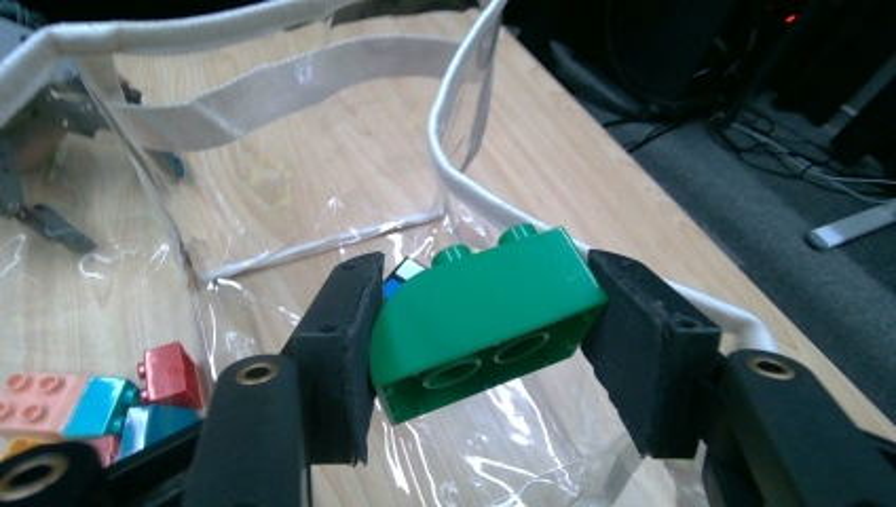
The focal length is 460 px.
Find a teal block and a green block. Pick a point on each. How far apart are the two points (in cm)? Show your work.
Teal block: pixel (110, 396), depth ≈ 24.2 cm
Green block: pixel (489, 317), depth ≈ 8.5 cm
Difference in the image plane ≈ 19.6 cm
Depth difference = 24.2 - 8.5 = 15.7 cm
Total distance = √(difference in the image plane² + depth difference²) = √(19.6² + 15.7²) = 25.1 cm
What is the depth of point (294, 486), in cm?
4.6
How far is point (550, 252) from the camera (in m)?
0.092
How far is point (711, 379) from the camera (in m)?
0.070
